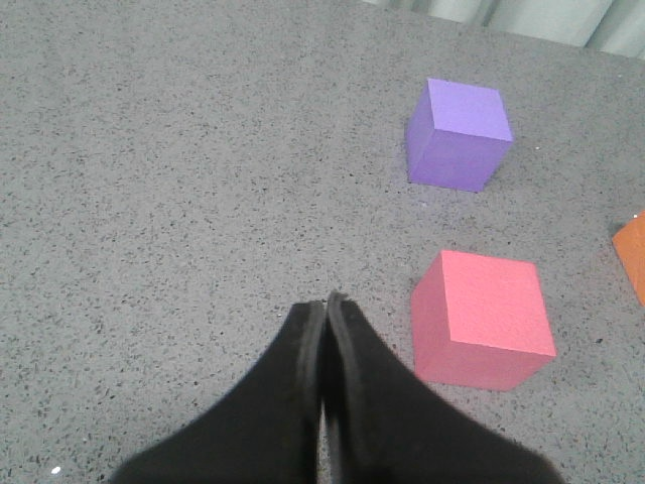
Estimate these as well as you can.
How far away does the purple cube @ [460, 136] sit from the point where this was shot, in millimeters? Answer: approximately 368mm
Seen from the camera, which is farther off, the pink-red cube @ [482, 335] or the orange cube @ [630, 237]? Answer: the orange cube
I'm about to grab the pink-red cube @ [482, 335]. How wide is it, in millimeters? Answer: approximately 84mm
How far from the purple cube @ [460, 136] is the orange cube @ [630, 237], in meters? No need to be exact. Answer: approximately 0.16m
